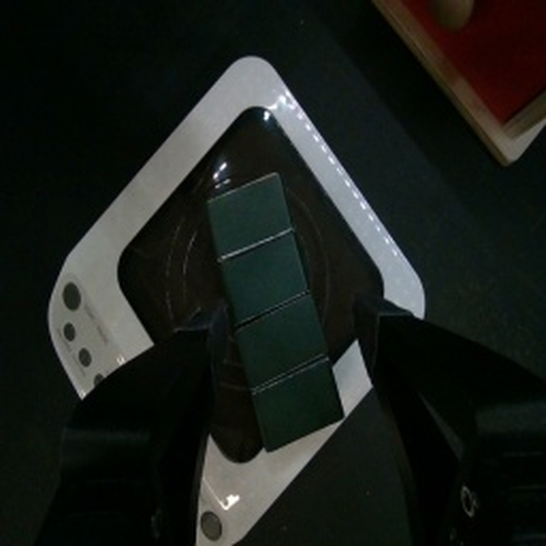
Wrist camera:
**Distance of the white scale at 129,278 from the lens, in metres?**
0.193 metres

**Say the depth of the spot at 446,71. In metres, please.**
0.213 metres

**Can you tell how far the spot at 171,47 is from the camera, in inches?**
8.8 inches

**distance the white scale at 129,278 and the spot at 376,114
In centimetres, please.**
17.2 centimetres

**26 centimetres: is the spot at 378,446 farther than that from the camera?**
no

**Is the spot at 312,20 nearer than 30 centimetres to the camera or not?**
yes

